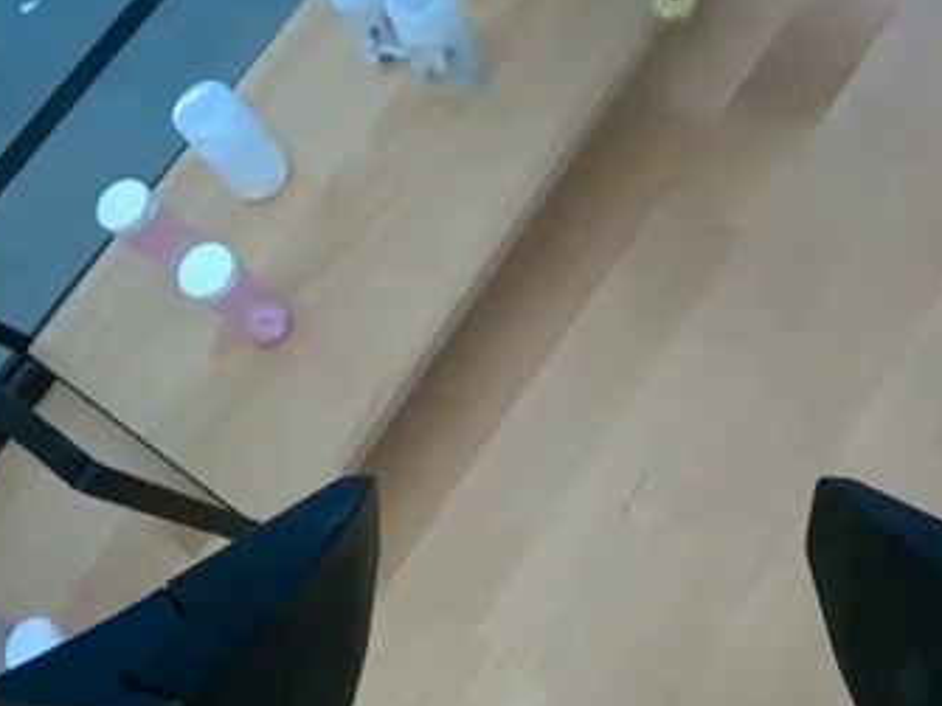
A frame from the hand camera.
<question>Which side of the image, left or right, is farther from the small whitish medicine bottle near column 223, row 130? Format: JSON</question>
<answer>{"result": "right"}</answer>
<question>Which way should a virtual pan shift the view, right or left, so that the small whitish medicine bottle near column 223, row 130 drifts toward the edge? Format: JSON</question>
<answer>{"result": "right"}</answer>
